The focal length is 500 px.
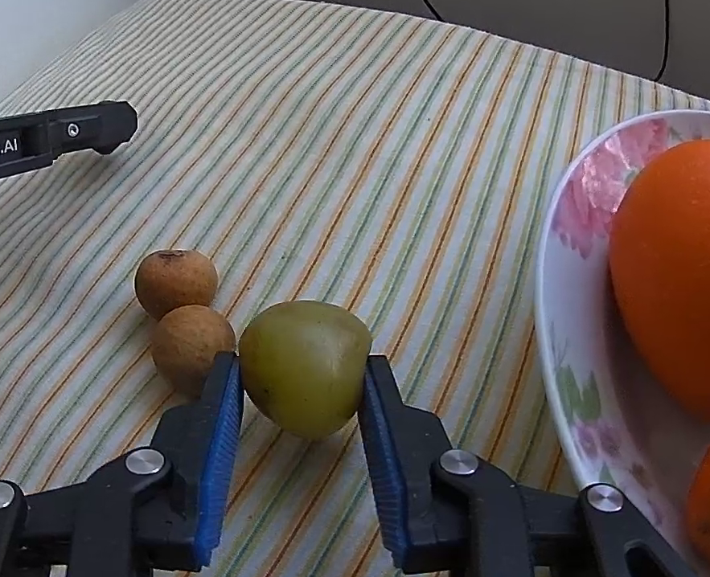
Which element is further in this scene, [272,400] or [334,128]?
[334,128]

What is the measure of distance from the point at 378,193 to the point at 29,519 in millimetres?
150

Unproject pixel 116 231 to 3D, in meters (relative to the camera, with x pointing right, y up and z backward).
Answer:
(-0.095, 0.022, -0.181)

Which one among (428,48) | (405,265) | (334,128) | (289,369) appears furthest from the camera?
(428,48)

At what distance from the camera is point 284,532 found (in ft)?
0.38

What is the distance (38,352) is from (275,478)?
100 millimetres

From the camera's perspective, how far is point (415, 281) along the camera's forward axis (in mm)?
157

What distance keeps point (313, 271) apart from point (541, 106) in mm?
127

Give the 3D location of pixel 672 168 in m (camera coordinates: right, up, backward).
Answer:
(0.080, 0.027, -0.102)

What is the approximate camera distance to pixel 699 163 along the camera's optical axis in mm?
96

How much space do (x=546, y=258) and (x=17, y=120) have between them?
0.498ft

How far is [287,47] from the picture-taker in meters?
0.24

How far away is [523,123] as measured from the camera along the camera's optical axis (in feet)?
0.63

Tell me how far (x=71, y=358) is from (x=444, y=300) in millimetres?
127

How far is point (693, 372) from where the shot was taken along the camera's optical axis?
9.4 cm

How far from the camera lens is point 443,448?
8.7cm

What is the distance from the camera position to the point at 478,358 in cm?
14.1

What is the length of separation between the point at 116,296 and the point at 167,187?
5.4 centimetres

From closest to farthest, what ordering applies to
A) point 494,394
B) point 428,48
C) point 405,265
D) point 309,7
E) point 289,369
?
point 289,369 < point 494,394 < point 405,265 < point 428,48 < point 309,7

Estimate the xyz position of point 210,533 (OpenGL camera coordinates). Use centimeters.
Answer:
(-2.2, -4.0, -7.0)

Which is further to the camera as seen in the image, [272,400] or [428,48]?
[428,48]

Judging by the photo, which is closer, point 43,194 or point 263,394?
point 263,394

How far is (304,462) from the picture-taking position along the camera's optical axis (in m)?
0.13
